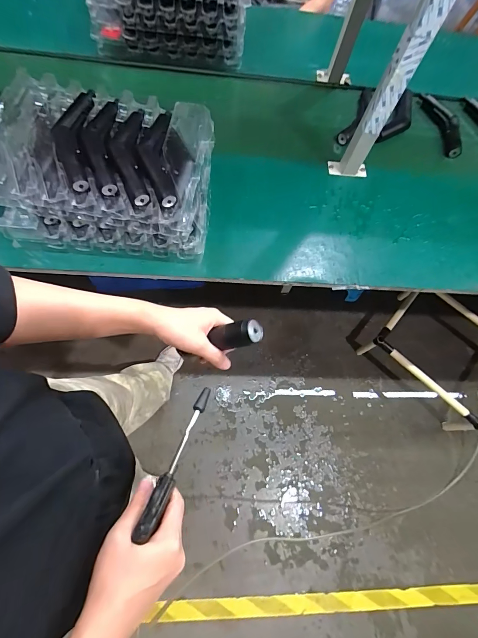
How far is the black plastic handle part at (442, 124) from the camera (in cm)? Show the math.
Opposite edges: (424, 94), (456, 157)
Actual size across the view ~ 20.2 cm
Apparent size = sqrt((456 - 424)**2 + (157 - 94)**2) = 71 px
Focal length ~ 320 px
Distance = focal length * actual size / apparent size = 320 * 20.2 / 71 = 91.0 cm
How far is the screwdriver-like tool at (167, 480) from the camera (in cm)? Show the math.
Opposite edges: (210, 390), (136, 545)
Actual size across the view ~ 18.8 cm
Apparent size = sqrt((210 - 136)**2 + (545 - 390)**2) = 172 px
Distance = focal length * actual size / apparent size = 320 * 18.8 / 172 = 35.0 cm
